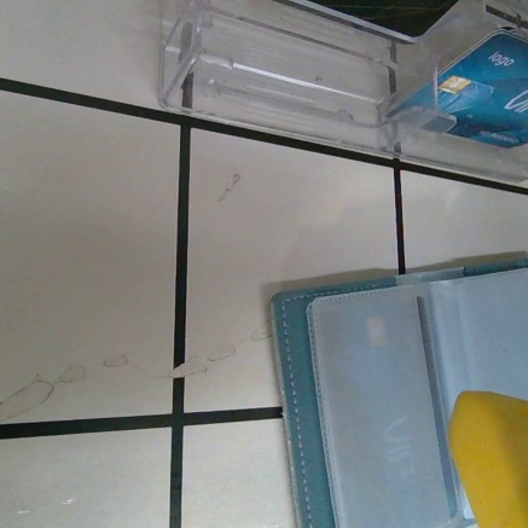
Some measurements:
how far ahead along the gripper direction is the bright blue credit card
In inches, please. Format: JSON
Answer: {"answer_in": 5.1}
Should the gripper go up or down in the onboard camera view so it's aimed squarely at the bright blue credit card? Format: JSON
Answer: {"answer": "up"}
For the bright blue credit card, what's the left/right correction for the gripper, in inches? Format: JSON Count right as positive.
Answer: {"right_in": 4.5}
